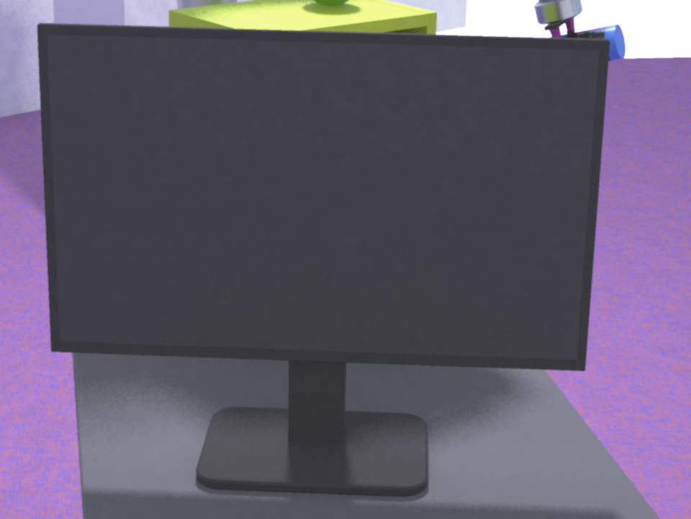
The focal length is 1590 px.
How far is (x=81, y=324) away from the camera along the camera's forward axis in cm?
152.7

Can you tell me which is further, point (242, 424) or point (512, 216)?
point (242, 424)

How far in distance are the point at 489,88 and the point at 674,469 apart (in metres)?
1.870

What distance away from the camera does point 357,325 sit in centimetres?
151.4

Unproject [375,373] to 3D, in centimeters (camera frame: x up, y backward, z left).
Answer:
(-12.5, -176.0, -3.3)

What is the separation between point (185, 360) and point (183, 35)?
0.472 meters

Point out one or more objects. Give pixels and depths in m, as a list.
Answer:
- monitor (320, 220): 1.482 m

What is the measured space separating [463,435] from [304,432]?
168 mm

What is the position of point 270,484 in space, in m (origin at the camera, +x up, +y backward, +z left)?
(-0.209, -1.484, 0.070)

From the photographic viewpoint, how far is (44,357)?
3.611 metres

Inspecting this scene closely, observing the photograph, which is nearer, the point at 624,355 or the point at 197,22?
the point at 197,22

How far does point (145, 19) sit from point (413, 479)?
4.801 m

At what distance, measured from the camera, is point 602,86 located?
56.28 inches

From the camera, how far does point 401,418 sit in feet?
5.330

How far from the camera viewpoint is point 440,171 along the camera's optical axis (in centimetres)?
146.1

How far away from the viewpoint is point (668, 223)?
467.0 centimetres

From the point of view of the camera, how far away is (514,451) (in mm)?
1580

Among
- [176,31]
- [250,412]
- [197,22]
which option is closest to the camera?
[176,31]
